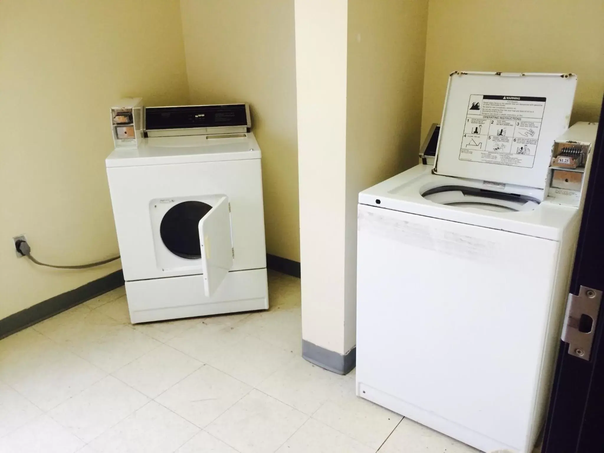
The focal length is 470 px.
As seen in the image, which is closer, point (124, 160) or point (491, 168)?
point (491, 168)

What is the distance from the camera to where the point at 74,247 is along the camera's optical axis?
245cm

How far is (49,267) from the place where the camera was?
236cm

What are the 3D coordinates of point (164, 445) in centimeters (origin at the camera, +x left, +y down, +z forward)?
(47, 75, 162)

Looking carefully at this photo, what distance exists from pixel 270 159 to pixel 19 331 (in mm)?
1527

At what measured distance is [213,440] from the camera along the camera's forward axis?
1.63 metres

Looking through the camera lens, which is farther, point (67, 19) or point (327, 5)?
point (67, 19)

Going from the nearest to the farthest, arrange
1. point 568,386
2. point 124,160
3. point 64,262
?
point 568,386 → point 124,160 → point 64,262

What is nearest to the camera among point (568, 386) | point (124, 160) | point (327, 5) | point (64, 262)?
point (568, 386)

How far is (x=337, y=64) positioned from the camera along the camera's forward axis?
1.57m

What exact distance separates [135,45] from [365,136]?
5.01 ft

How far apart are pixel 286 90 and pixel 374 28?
882mm

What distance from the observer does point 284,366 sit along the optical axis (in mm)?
2008

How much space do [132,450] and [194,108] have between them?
161cm

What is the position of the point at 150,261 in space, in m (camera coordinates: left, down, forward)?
(0.71, 0.16, 2.23)

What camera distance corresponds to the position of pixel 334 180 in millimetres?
1702

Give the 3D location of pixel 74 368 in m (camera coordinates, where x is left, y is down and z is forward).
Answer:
(0.97, 0.60, 2.02)

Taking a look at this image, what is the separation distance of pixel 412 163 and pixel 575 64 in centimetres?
71

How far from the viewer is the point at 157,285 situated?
227 centimetres

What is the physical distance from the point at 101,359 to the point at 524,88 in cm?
201

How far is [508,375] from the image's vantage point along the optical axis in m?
1.40

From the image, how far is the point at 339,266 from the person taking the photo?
180 cm

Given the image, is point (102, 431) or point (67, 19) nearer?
point (102, 431)
